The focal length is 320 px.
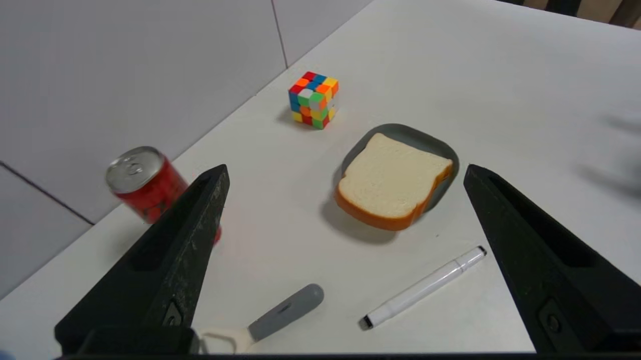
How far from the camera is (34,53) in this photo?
0.31 m

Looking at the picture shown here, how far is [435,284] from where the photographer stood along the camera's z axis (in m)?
0.34

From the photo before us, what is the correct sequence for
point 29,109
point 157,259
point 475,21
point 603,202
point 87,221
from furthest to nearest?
1. point 475,21
2. point 87,221
3. point 603,202
4. point 29,109
5. point 157,259

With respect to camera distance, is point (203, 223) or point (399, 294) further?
point (399, 294)

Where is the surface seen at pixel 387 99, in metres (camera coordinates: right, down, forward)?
(0.109, -0.133, 0.519)

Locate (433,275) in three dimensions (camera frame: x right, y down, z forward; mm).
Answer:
(120, 99, 341)

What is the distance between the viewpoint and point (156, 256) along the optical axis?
0.258 ft

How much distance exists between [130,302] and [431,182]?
351mm

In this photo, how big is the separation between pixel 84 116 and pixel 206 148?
0.542 feet

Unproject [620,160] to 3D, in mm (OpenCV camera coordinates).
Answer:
(377, -27, 401)

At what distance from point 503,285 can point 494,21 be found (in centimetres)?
51.7

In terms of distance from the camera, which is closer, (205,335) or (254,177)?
(205,335)

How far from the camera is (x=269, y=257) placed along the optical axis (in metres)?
0.39

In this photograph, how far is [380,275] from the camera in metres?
0.36

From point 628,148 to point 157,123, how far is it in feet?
2.04

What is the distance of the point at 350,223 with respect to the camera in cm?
39.8

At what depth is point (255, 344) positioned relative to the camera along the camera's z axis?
332mm

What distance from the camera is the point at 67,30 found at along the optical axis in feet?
1.06

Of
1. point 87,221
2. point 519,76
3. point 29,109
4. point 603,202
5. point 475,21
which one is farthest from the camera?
point 475,21

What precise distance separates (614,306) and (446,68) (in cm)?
55.1

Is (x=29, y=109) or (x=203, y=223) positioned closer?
(x=203, y=223)

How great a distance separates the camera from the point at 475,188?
11.6 cm

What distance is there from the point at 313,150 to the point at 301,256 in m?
0.16
